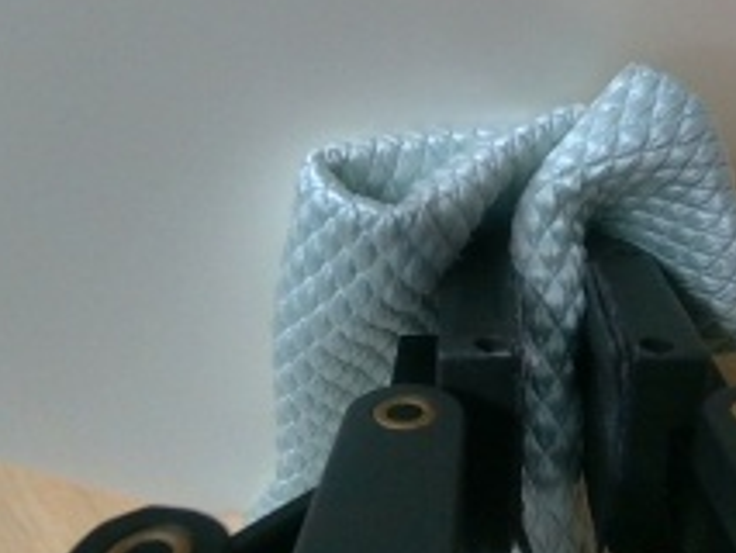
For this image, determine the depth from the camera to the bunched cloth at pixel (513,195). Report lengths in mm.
Approximately 97 millimeters.
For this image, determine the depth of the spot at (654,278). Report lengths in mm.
Approximately 85 millimeters.
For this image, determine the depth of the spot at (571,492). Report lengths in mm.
Approximately 84 millimeters.
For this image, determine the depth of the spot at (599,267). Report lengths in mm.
Approximately 88 millimeters.
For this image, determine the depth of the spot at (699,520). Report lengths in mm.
Approximately 69 millimeters.
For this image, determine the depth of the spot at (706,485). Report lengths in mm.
Approximately 66 millimeters.
